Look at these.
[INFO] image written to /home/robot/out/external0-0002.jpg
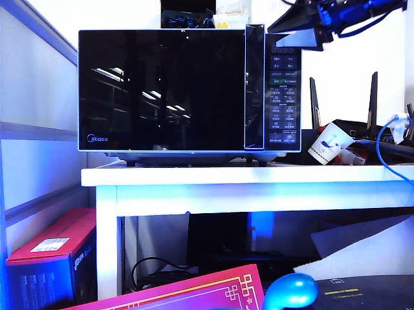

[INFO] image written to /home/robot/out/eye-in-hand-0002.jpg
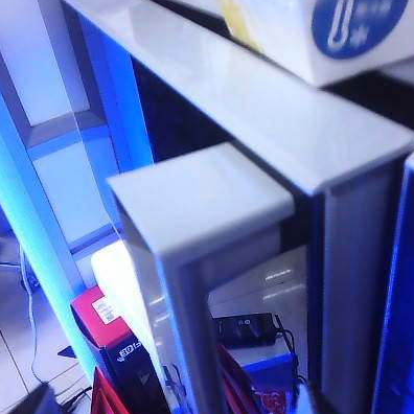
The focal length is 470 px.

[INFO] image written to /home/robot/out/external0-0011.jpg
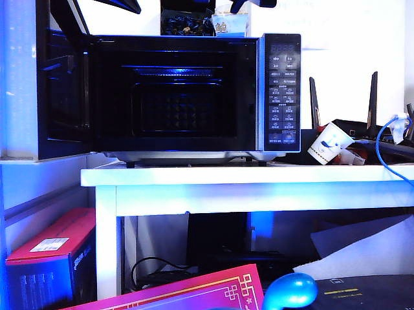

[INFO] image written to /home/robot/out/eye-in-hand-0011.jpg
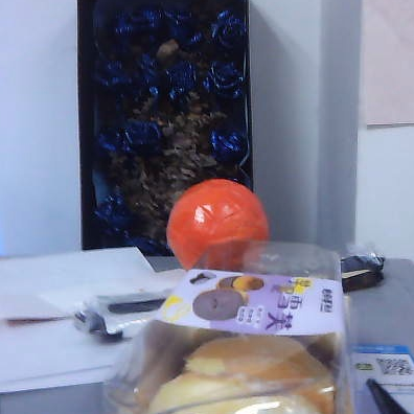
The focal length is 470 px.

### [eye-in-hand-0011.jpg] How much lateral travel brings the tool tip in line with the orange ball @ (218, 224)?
right by 2 mm

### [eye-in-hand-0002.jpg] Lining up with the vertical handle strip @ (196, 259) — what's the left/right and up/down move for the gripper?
right by 3 mm, then up by 12 mm

